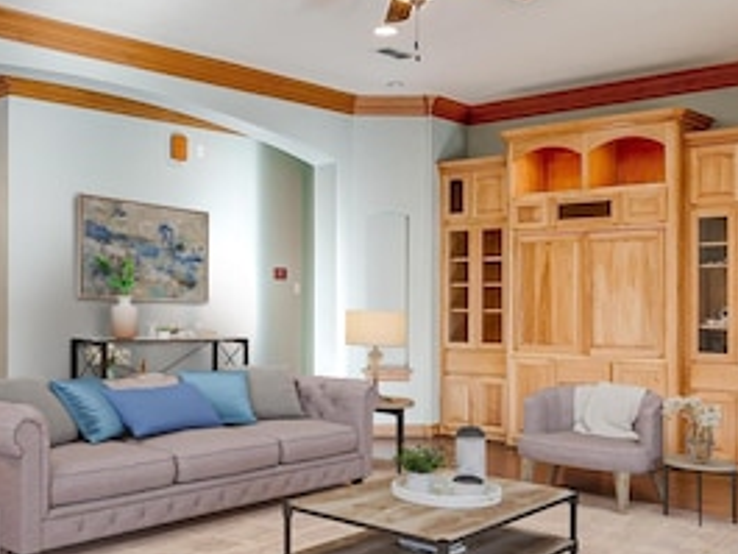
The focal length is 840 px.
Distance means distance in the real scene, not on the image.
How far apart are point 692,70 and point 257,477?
4545 mm

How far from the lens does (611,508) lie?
5.01 meters

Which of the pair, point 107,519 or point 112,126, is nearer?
point 107,519

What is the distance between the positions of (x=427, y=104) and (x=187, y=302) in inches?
111

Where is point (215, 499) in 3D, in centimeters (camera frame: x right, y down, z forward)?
(-84, 121, 451)

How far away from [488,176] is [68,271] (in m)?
3.65

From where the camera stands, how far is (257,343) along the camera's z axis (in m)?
8.43

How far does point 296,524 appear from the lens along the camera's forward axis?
4.59 metres

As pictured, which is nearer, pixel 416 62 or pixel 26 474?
pixel 26 474

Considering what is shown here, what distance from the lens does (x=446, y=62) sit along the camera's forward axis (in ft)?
21.0

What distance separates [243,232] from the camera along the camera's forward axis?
329 inches

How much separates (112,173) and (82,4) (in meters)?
2.50

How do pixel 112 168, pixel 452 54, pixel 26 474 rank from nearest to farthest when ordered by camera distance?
pixel 26 474
pixel 452 54
pixel 112 168

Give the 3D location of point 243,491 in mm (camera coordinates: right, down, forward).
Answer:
(-704, 1198, 4650)

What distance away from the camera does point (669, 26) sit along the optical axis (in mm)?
5557

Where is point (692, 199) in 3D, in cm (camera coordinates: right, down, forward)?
(241, -58, 641)

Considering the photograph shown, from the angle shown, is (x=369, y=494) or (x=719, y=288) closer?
(x=369, y=494)

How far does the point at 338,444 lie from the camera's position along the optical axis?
5.24m

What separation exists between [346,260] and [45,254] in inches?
99.3

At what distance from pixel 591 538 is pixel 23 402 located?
9.94 ft

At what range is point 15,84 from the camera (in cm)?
664

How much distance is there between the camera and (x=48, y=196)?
6839 millimetres

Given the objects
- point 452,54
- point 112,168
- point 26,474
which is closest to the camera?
point 26,474
